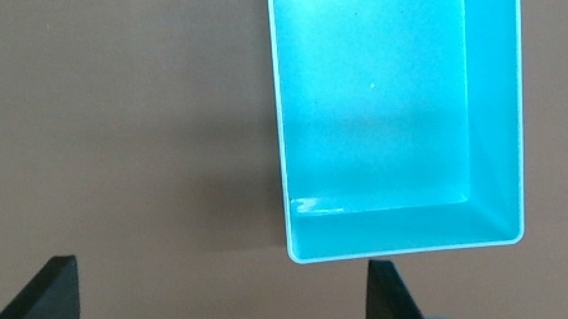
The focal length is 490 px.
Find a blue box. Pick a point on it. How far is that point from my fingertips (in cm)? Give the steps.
Where the fingertips would meet: at (227, 272), depth ≈ 16.4 cm
Blue box: at (397, 22), depth ≈ 56.7 cm
Forward = object depth - fingertip depth = 56.7 - 16.4 = 40.3 cm
Right of the fingertips ≈ 16.9 cm
Down from the fingertips ≈ -14.2 cm
Total distance = √(forward² + right² + down²) = √(40.3² + 16.9² + (-14.2)²) = 45.9 cm
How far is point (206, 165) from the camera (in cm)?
58.0
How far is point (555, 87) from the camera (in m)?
0.578
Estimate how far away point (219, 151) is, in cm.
57.8
